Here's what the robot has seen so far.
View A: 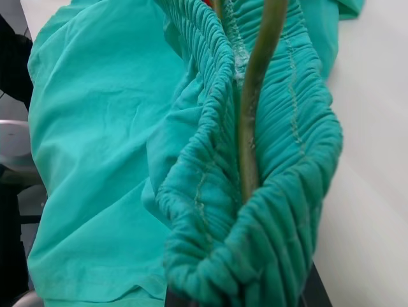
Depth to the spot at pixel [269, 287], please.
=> 5.7 cm
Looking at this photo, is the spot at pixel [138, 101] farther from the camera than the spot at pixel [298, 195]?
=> yes
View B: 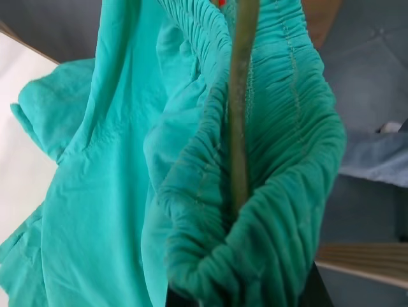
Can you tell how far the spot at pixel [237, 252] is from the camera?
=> 6.4 cm
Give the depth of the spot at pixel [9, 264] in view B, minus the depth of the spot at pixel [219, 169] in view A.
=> 14.0 cm
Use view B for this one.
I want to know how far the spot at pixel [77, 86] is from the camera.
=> 22.7 cm
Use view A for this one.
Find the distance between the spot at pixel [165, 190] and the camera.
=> 7.1 cm
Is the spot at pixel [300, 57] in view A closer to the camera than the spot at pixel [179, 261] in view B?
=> no
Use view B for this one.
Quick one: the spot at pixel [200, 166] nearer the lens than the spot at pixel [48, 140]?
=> yes
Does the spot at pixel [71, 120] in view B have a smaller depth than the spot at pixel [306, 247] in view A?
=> no
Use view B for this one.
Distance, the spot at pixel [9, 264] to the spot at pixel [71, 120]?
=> 13.5 cm
